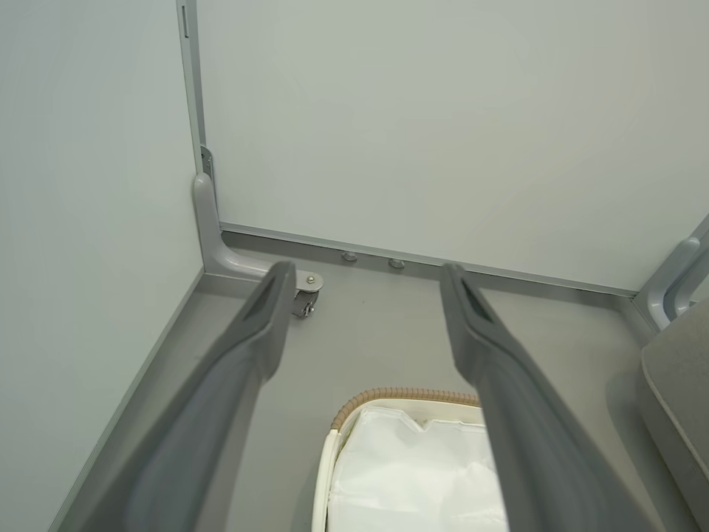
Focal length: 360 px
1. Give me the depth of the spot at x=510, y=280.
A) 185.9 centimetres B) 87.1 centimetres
B
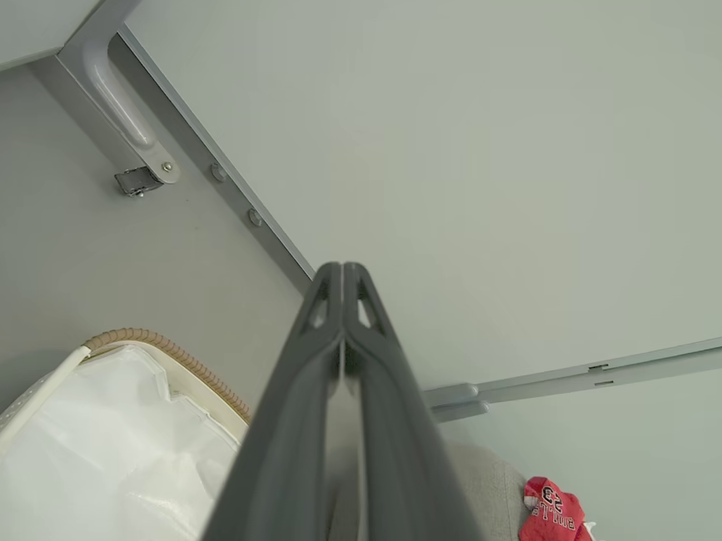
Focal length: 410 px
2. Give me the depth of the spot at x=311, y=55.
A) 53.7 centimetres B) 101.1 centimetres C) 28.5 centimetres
A
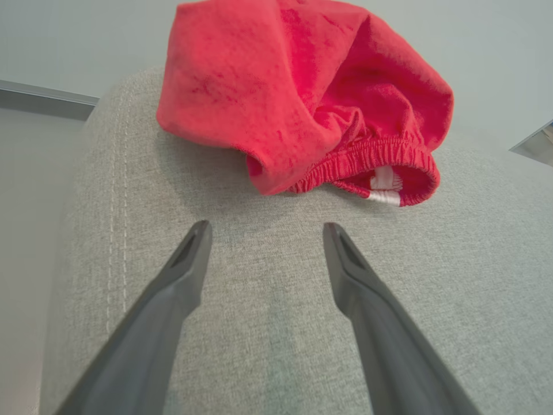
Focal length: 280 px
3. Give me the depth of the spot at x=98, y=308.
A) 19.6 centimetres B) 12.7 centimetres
B
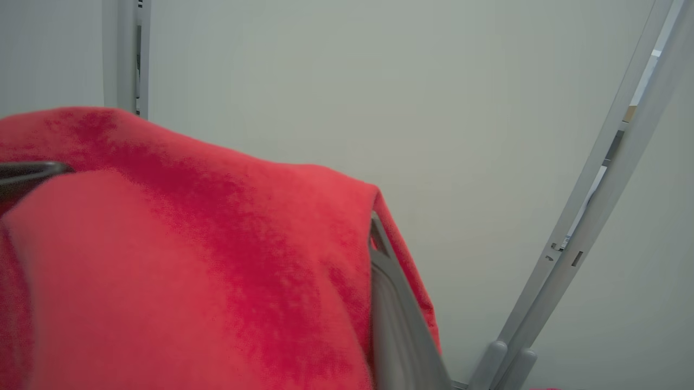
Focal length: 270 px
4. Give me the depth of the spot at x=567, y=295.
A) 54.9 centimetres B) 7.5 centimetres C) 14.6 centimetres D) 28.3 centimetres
A
